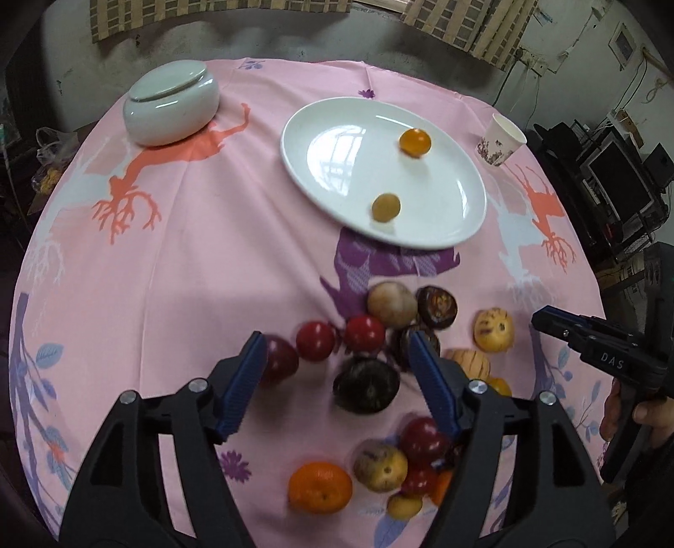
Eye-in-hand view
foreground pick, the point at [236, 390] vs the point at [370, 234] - the point at [236, 390]
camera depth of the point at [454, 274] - 25.5 cm
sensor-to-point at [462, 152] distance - 31.5 cm
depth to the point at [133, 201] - 20.8 cm
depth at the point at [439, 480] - 14.7 cm
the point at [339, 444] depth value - 16.7 cm
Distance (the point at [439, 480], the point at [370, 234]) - 22.1 cm
